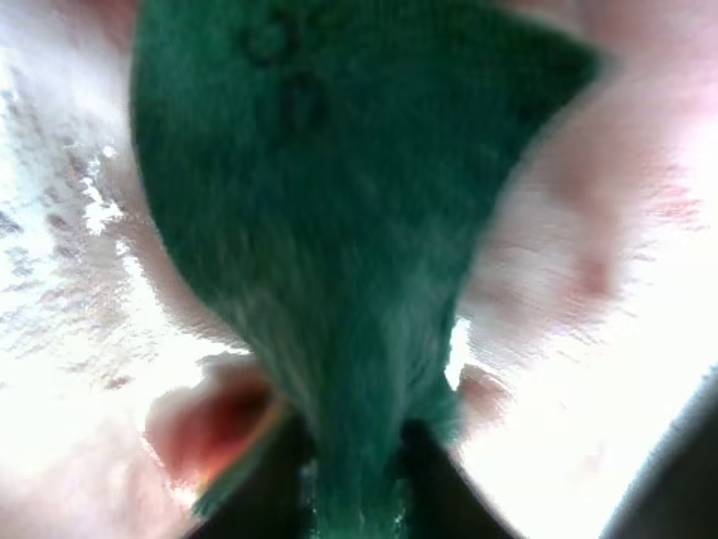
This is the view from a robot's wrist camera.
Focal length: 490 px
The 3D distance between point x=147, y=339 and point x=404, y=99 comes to 0.076 m.
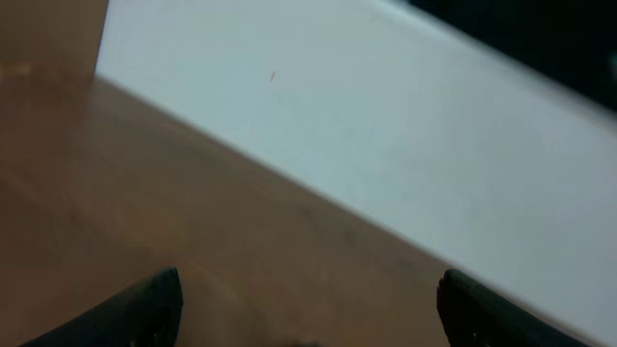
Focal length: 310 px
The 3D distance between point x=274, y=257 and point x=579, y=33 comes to 0.586 m.
